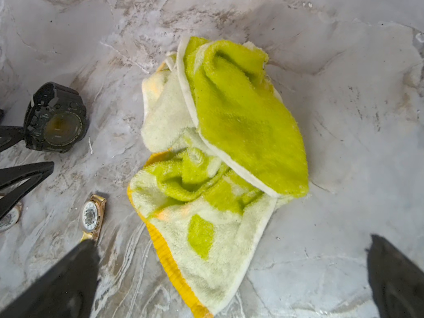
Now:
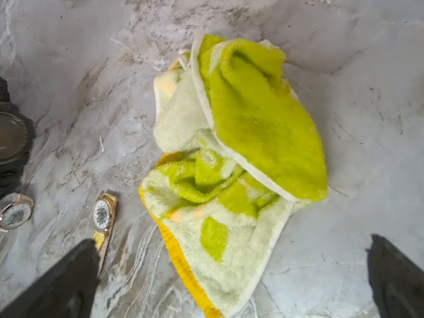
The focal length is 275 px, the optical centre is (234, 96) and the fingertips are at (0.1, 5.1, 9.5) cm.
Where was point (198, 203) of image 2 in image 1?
[185, 201]
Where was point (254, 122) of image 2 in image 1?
[237, 120]
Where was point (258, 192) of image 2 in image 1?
[243, 189]
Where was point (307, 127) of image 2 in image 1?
[288, 125]
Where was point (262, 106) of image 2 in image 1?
[245, 104]
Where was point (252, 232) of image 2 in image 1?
[237, 229]
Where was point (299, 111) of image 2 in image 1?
[280, 109]
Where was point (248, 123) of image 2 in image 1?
[231, 121]
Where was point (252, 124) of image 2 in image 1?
[235, 122]
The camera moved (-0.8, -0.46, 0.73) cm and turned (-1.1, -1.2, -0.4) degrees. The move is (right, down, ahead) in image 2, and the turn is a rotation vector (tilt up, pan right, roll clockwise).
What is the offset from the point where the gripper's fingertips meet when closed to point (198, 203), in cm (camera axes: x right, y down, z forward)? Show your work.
Match in image 1: (185, 201)
Lens distortion: small
Corrected for the turn = (185, 201) rotated by (1.1, 1.2, 0.4) degrees = (191, 194)
Shift in y = 194 − 203 = -9 px, too small to triangulate
Depth by eye ≈ 24.0 cm
Right of the camera ≈ -3.1 cm
Down from the camera ≈ 8.7 cm
From the fingertips = (right, down, depth) − fingertips = (-3.1, 8.7, 24.0) − (0.1, 5.1, 9.5) = (-3.2, 3.6, 14.5) cm
Is that point where the fingertips would close? no
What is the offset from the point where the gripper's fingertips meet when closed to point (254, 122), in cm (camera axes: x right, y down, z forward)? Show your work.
Match in image 1: (237, 120)
Lens distortion: small
Corrected for the turn = (237, 120) rotated by (1.1, 1.2, 0.4) degrees = (243, 115)
Shift in x = 243 − 254 = -11 px
Pixels from centre = 243 − 234 = 9 px
Depth = (focal length × move right − pixels from centre × move ahead) / shift = (275 × (-0.8) − 9 × 0.73) / (-11) = (-220 − 6.57) / (-11) = -226.57 / (-11) = 20.6 cm
Right of the camera = (x − centre x) × depth / focal length = (254 − 234) × 20.6 / 275 = 1.5 cm
Down from the camera = (y − centre y) × depth / focal length = (122 − 96) × 20.6 / 275 = 1.9 cm
From the fingertips = (right, down, depth) − fingertips = (1.5, 1.9, 20.6) − (0.1, 5.1, 9.5) = (1.4, -3.2, 11.1) cm
Is that point where the fingertips would close? no
